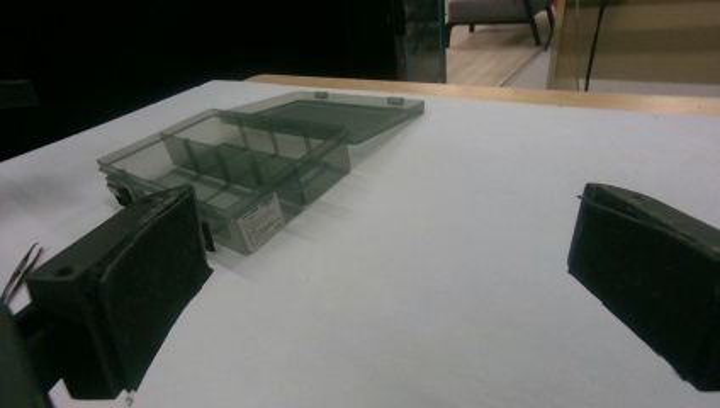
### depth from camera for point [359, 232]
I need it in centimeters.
26 cm

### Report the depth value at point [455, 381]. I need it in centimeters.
16 cm

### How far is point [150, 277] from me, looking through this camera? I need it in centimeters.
7 cm

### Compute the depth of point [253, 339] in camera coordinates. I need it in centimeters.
20 cm

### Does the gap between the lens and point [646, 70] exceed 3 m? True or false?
false

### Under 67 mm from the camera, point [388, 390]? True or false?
false

